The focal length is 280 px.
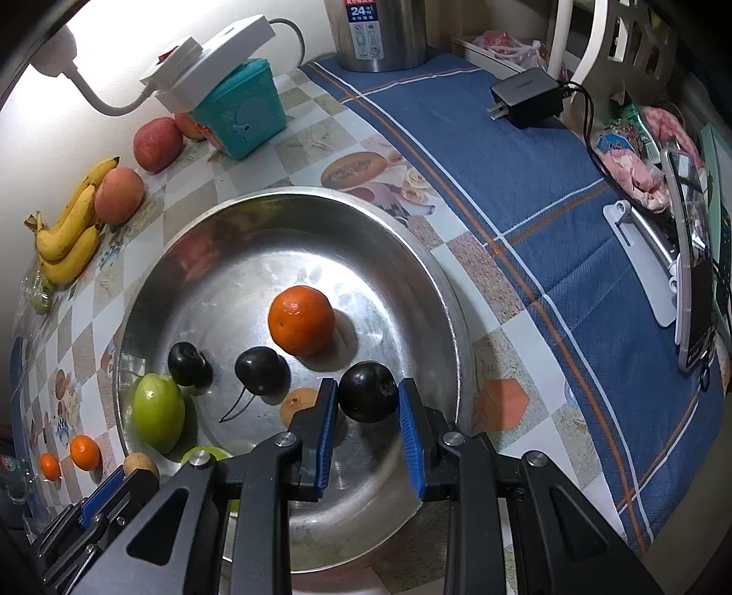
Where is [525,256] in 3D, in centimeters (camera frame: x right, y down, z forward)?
(10.5, -3.8, 15.8)

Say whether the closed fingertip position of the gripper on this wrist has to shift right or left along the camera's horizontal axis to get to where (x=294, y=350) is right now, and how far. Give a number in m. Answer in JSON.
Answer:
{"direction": "left", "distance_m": 0.036}

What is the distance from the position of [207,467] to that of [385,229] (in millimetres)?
130

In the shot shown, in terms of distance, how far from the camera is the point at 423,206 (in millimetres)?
178

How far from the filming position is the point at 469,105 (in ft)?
0.702

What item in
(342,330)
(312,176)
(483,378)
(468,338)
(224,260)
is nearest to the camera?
(468,338)

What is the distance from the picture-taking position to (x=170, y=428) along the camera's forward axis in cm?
13.4

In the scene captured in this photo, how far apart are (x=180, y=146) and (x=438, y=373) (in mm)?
392

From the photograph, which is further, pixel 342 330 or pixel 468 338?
pixel 342 330

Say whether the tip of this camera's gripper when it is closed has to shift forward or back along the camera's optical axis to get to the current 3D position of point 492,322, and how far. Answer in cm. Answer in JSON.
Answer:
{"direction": "forward", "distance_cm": 1.9}

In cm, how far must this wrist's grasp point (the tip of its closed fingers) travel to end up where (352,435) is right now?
3.2

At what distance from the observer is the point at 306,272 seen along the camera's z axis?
17.4 cm

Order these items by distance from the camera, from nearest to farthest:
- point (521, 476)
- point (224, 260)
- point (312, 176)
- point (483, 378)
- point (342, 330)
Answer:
point (521, 476) → point (483, 378) → point (342, 330) → point (224, 260) → point (312, 176)

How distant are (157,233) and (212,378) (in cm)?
17.1

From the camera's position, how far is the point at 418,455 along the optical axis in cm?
7.4

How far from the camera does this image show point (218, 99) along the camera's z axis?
15.5 cm

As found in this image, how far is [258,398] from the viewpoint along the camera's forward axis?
155 mm

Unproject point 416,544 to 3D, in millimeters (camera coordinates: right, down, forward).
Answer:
(29, 129, 116)

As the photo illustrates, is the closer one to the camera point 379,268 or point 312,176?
point 379,268

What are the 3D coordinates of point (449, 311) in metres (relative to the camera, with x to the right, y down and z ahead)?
(0.038, -0.002, 0.122)

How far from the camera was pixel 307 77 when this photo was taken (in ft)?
0.904

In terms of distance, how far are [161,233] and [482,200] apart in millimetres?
285

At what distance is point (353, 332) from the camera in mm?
158

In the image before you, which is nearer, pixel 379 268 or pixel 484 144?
pixel 379 268

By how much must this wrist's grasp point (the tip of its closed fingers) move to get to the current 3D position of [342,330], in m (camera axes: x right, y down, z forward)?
(-0.013, -0.028, 0.031)

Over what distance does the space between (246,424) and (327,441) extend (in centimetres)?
9.5

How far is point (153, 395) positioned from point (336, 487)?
12.2cm
